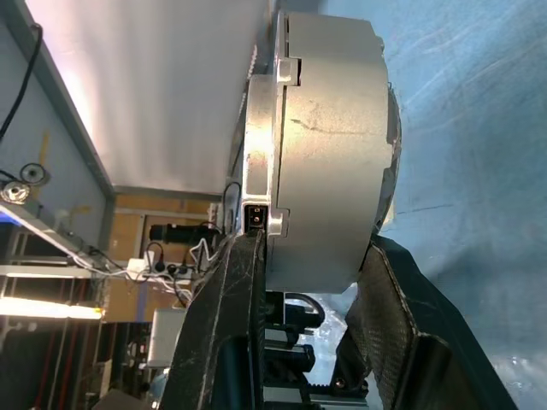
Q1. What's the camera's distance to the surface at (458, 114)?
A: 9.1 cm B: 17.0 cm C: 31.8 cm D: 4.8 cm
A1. B

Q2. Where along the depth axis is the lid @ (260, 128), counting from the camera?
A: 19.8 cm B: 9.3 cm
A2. B

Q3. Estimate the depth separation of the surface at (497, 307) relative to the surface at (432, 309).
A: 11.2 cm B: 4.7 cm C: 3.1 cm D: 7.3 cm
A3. D

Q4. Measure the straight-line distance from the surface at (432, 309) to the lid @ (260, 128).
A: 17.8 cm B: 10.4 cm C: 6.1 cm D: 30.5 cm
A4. C

